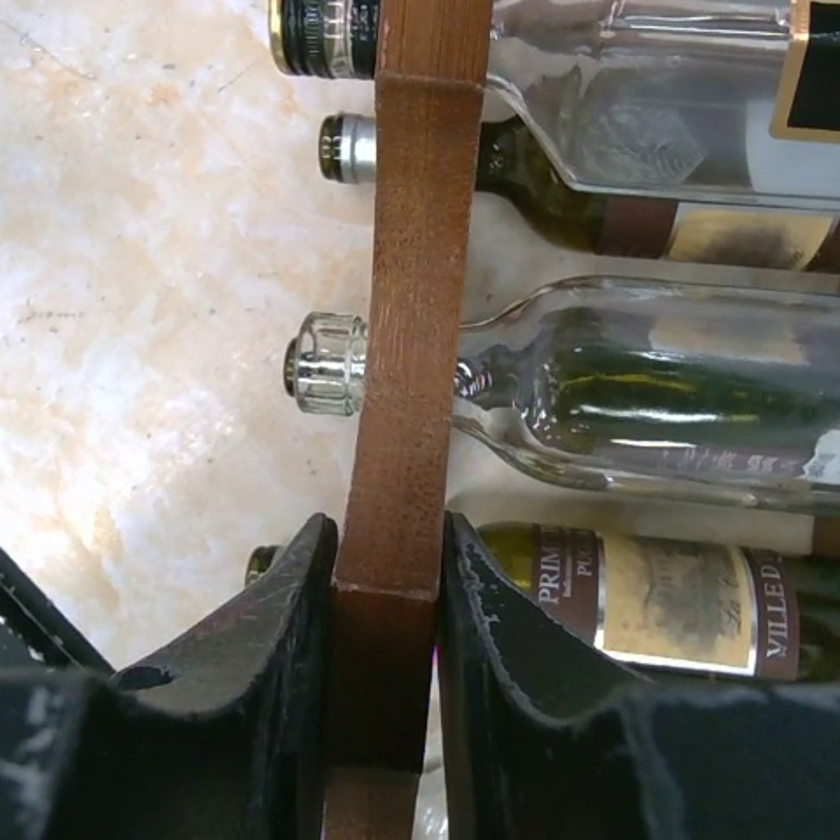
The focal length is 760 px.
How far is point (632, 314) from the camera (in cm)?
21.8
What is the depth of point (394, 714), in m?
0.12
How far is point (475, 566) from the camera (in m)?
0.11
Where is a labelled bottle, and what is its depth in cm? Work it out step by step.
Pixel: (804, 403)
Opposite edges: (794, 512), (815, 296)
Size in the image = √((815 − 794)² + (512 − 296)²) = 217 px
Physical size ≈ 6.4 cm
Depth = focal length × physical size ÷ size in the image = 760 × 6.4 ÷ 217 = 22.4 cm
